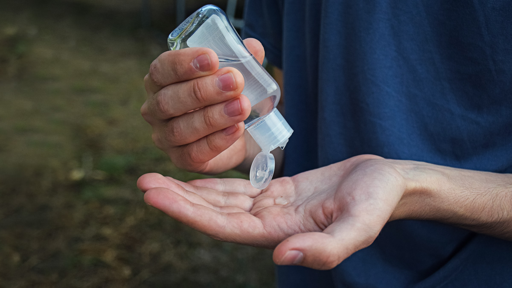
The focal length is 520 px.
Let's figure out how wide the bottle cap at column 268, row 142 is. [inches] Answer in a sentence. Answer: Edge to edge, the bottle cap at column 268, row 142 spans 1.0in.
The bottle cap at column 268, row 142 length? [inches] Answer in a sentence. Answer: Lengthwise, the bottle cap at column 268, row 142 comes in at around 2.0in.
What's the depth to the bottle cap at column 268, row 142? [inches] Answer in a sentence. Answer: The estimated depth of the bottle cap at column 268, row 142 from the camera is 13.2in.
